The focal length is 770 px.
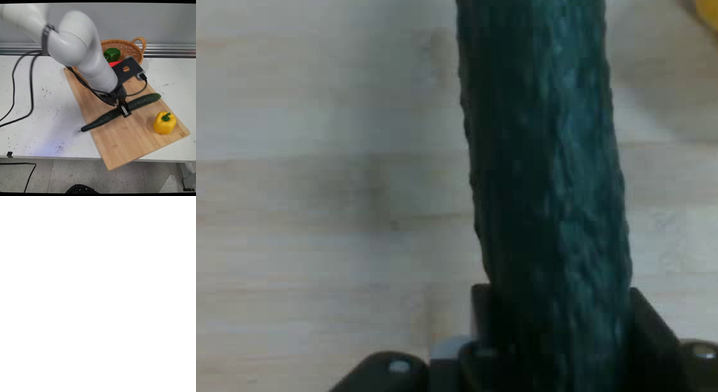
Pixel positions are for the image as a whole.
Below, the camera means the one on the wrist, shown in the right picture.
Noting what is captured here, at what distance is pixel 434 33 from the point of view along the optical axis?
0.290 meters

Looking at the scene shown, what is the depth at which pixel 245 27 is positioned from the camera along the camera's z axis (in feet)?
0.948

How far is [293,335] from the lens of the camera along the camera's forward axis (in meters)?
0.272

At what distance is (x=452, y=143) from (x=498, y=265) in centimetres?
13.5

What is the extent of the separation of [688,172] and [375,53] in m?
0.123

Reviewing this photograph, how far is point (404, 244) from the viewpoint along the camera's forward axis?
27.8 centimetres

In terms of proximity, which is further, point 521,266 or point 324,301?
point 324,301

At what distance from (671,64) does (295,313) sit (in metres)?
0.165

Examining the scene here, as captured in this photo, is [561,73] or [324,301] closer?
[561,73]

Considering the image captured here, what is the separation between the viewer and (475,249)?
27.8 centimetres

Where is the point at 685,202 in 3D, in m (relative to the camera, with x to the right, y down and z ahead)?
(0.082, 0.002, 0.283)

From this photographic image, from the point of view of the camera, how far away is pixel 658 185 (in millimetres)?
283

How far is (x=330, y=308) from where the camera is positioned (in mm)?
274

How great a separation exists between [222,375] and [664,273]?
160mm

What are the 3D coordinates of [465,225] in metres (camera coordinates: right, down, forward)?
(0.003, 0.011, 0.279)

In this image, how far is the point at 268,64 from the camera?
0.941ft

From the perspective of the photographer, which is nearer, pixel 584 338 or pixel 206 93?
pixel 584 338

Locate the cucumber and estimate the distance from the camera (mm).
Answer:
[545, 139], 147 mm
